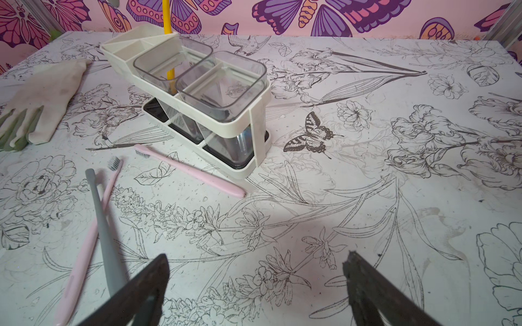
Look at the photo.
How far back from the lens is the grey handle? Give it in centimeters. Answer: 19.2cm
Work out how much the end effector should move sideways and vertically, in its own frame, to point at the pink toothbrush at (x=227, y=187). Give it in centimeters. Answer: 3.9cm left, then 4.8cm down
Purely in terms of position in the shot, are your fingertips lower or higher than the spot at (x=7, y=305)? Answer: higher
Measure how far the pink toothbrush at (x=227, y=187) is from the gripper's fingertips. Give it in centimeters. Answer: 15.0cm
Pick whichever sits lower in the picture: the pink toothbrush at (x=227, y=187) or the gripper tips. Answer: the gripper tips
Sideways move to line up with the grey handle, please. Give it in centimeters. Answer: 14.9cm left
